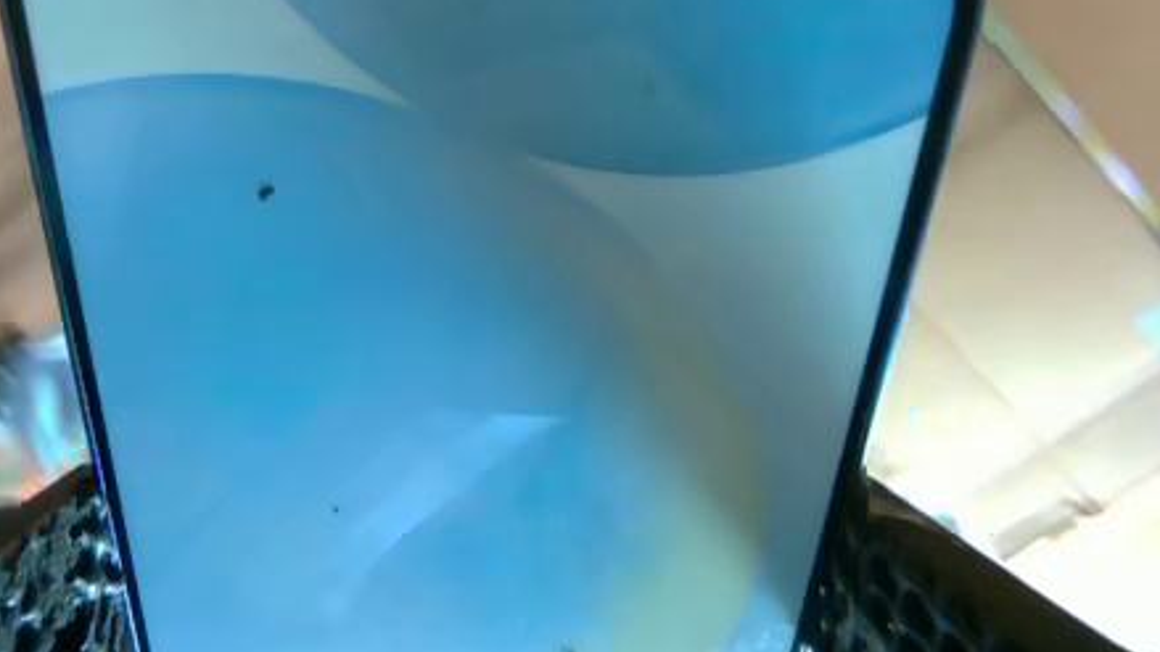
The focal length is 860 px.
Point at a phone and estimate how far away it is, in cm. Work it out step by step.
Location: (487, 312)
Edges: (56, 269), (915, 269)
Apparent size = 915 - 56 = 859 px
Real size: about 7.5 cm
Distance = focal length * real size / apparent size = 860 * 7.5 / 859 = 7.5 cm
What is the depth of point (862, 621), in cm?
8.3
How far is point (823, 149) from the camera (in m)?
0.07
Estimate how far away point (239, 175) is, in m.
0.07
